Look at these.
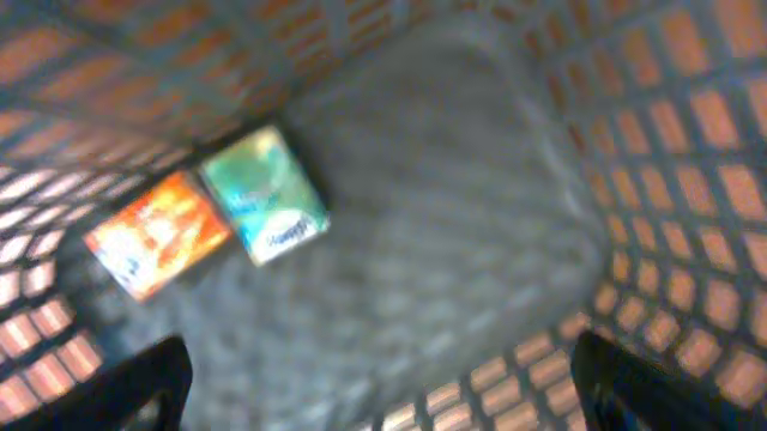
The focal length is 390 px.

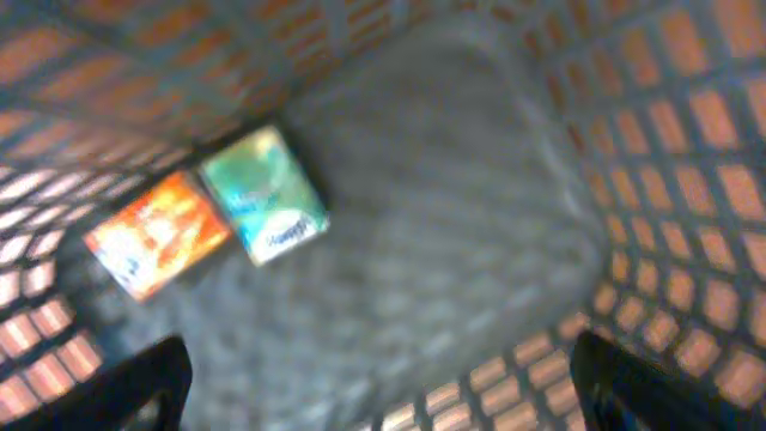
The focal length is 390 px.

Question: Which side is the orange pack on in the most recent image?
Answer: Left

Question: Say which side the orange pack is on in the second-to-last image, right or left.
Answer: Left

